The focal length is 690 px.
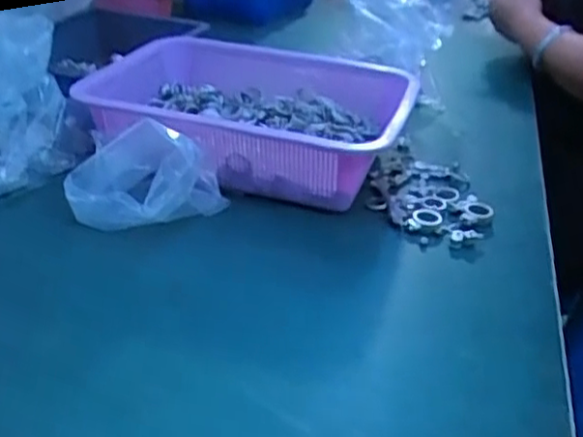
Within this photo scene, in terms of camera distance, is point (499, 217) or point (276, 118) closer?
point (499, 217)

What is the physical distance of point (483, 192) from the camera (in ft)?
2.028

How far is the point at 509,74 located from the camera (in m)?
0.816

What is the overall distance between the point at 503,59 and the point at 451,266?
35.2 centimetres

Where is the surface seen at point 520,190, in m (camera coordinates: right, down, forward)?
(0.208, -0.025, 0.635)

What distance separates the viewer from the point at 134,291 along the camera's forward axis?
51.0cm

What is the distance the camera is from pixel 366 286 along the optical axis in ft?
1.709

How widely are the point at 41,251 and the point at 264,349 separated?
0.699ft

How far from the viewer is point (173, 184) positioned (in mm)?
570

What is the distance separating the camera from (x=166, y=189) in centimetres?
56.7

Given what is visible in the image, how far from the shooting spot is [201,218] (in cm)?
59.4

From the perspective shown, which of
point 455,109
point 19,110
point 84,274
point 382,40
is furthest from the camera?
point 382,40

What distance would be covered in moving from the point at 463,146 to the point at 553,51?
14.6cm

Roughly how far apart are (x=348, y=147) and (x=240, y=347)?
0.590 ft

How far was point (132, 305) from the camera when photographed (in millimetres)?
499

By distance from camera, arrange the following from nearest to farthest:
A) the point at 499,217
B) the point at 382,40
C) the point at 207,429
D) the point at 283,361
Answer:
the point at 207,429, the point at 283,361, the point at 499,217, the point at 382,40

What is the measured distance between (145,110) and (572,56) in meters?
0.442

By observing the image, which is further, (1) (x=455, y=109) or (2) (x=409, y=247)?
(1) (x=455, y=109)

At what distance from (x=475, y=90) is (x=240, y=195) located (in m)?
0.307

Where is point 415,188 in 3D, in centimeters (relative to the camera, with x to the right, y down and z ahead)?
(11.1, -2.7, 62.2)

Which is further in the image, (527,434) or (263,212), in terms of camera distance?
(263,212)

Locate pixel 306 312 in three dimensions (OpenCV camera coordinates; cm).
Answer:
(1.1, 6.8, 49.5)

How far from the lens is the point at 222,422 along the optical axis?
401 millimetres
